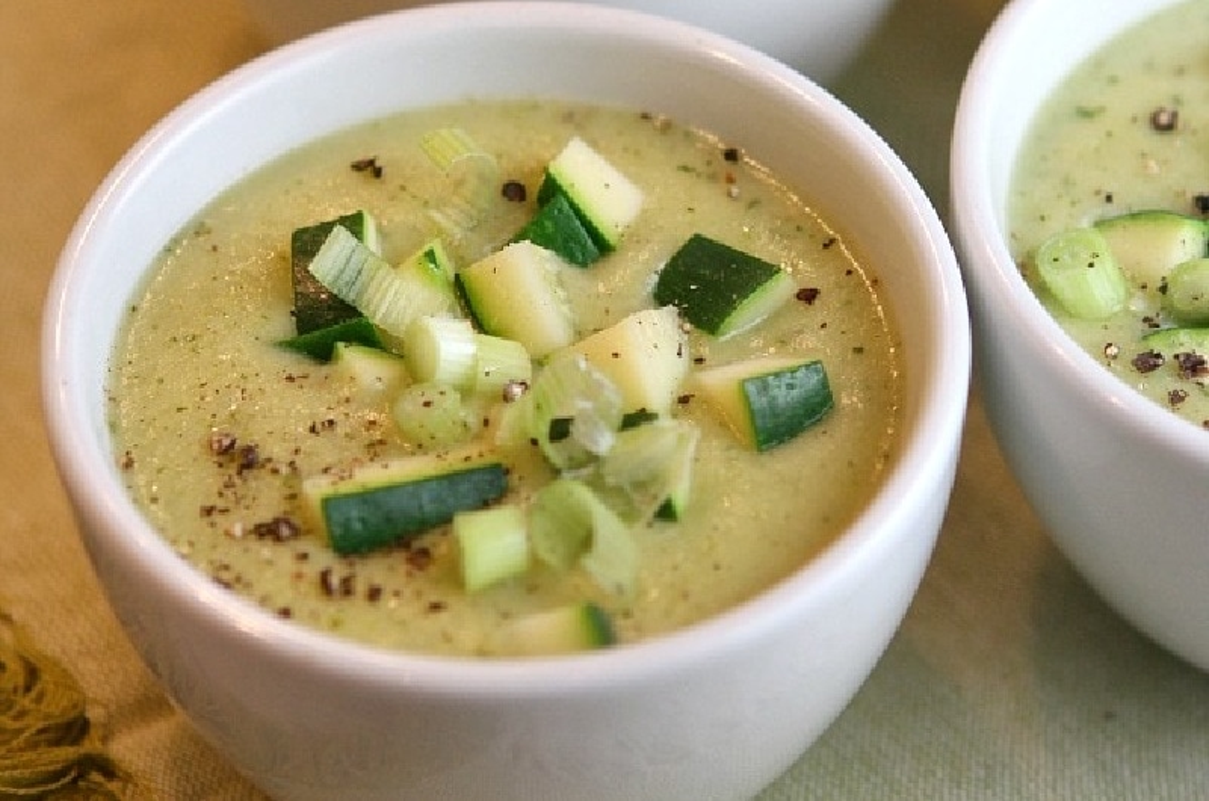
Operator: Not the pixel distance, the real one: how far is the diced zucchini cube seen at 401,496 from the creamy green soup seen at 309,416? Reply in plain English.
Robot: 0.9 inches
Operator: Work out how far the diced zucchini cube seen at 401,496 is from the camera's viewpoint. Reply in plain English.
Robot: It's 10.8 inches away.
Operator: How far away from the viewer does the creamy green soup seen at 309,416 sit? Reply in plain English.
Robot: Its depth is about 11.5 inches.
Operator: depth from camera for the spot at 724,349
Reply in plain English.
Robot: The depth is 11.8 inches.
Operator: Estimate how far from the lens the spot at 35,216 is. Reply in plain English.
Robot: 15.3 inches.
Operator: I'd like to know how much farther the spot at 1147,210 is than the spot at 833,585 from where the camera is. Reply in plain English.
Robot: 2.5 inches behind.
